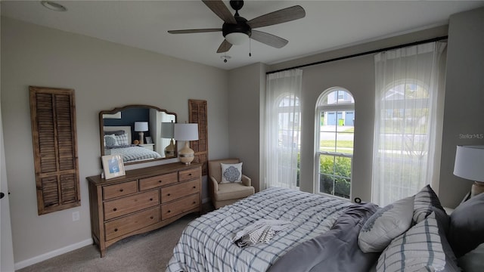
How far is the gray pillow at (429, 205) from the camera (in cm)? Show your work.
Edge pixels: (428, 184), (443, 212)
Physical size ~ 24.4 cm
Size in the image = sqrt((443 - 428)**2 + (212 - 184)**2) = 32 px
Focal length ~ 210 px
Depth = focal length * physical size / size in the image = 210 * 24.4 / 32 = 160.1 cm
